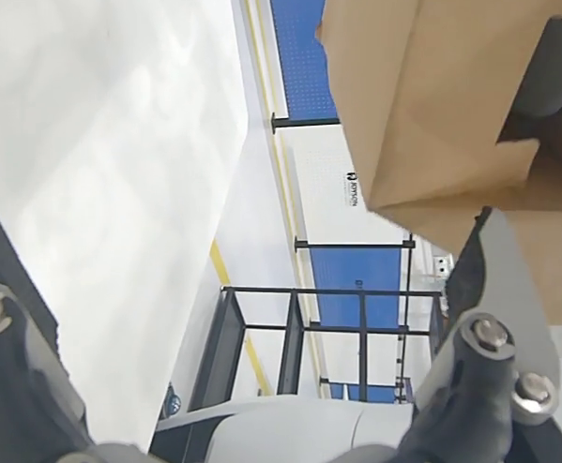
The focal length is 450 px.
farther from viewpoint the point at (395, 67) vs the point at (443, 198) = point at (443, 198)
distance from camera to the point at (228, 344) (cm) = 240
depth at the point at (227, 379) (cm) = 232
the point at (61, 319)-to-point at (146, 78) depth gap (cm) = 10
